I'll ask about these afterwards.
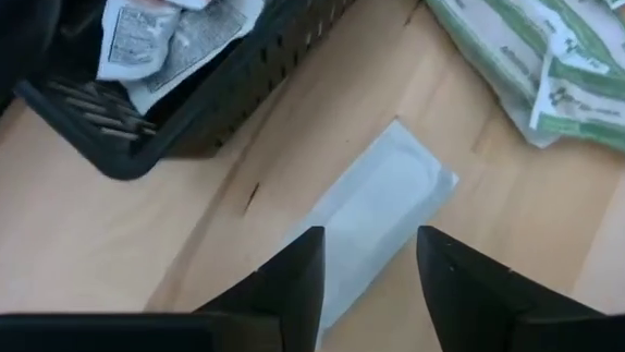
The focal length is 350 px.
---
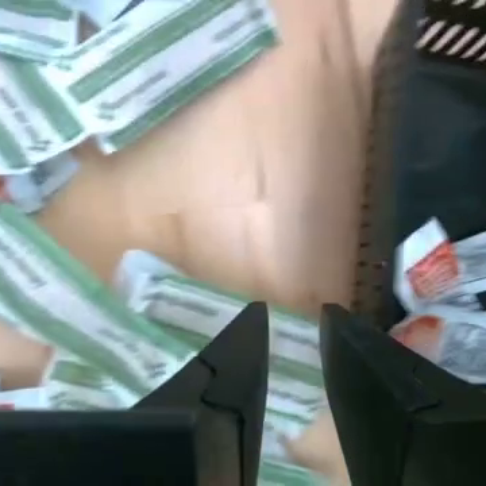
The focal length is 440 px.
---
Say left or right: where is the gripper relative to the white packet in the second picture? left
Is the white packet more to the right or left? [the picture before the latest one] left
